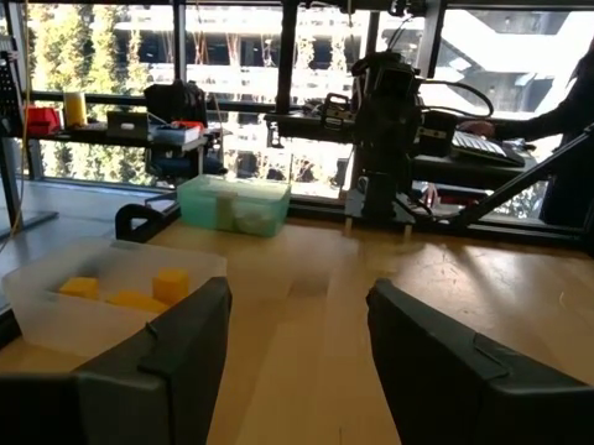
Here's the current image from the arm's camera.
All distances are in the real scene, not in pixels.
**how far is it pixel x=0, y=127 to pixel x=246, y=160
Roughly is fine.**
1.8 m

